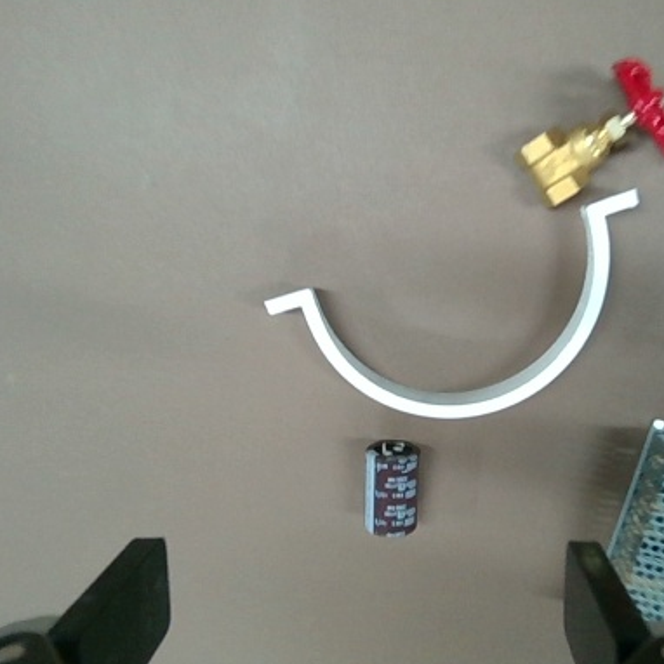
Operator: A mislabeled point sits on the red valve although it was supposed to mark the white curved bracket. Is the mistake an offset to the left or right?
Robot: right
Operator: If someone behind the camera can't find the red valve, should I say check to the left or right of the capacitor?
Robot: right
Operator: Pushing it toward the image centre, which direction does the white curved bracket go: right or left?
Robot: left
